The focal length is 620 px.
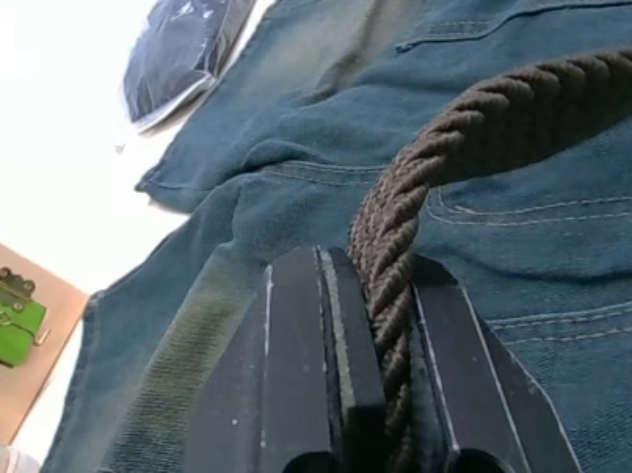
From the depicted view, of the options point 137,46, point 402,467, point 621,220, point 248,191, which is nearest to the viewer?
point 402,467

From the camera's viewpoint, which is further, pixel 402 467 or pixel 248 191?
pixel 248 191

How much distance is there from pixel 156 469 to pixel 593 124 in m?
0.22

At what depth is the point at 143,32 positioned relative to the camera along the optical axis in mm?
623

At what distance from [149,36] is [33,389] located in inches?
13.86

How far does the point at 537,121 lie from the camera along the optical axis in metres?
0.09

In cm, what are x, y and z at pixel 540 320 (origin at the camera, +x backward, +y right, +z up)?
(-18.9, 6.8, -2.6)

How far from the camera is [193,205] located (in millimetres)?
415

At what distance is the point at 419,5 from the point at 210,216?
6.82 inches

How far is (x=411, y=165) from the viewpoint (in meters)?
0.08

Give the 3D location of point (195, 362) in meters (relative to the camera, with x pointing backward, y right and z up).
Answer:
(-0.281, -0.056, -0.058)

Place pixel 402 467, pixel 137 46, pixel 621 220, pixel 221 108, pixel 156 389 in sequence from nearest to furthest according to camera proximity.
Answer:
pixel 402 467, pixel 621 220, pixel 156 389, pixel 221 108, pixel 137 46

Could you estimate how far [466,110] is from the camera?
81mm

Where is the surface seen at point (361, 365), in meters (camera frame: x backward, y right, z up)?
(-0.062, 0.004, -0.013)

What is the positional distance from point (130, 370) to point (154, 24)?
389 millimetres

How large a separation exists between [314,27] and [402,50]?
0.14 meters

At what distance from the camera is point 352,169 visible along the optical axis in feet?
0.99

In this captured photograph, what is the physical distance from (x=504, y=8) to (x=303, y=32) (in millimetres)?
202

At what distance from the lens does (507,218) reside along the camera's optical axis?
21.7 centimetres

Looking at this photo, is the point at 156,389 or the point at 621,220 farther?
the point at 156,389

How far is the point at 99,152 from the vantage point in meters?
0.59

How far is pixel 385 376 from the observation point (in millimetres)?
63

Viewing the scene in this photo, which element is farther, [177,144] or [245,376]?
[177,144]
